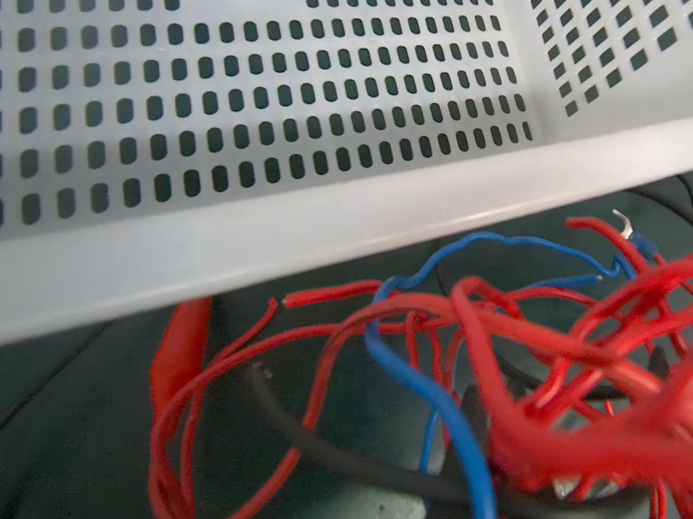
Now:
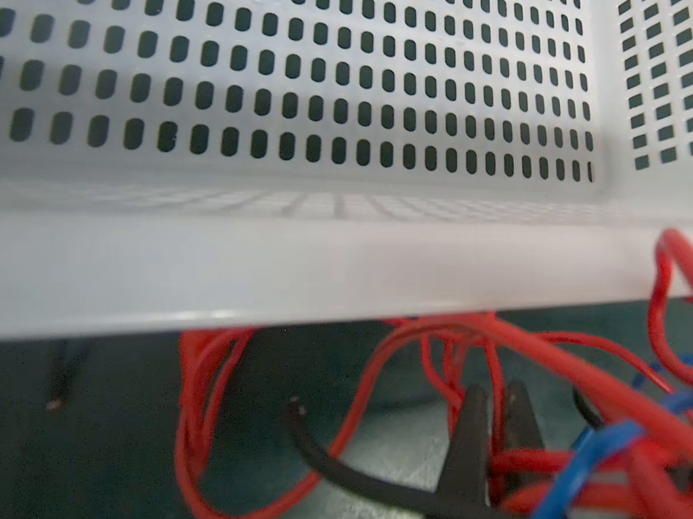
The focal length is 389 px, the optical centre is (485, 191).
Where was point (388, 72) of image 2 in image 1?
[306, 86]
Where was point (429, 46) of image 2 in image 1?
[342, 52]
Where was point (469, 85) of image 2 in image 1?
[389, 78]
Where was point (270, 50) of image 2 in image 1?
[185, 92]
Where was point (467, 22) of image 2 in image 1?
[375, 20]
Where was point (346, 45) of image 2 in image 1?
[259, 70]
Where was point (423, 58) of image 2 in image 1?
[338, 64]
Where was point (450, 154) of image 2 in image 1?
[384, 147]
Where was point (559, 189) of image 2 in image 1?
[499, 150]
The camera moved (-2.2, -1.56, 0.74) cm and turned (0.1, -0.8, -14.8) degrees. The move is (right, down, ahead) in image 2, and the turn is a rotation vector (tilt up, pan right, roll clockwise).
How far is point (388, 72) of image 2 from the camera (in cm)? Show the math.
In image 1: (306, 86)
Lens distortion: small, but non-square pixels can throw off triangulation
Estimated depth ≈ 17.3 cm
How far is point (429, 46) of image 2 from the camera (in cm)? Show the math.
In image 1: (342, 52)
Lens distortion: small, but non-square pixels can throw off triangulation
Estimated depth ≈ 18.4 cm
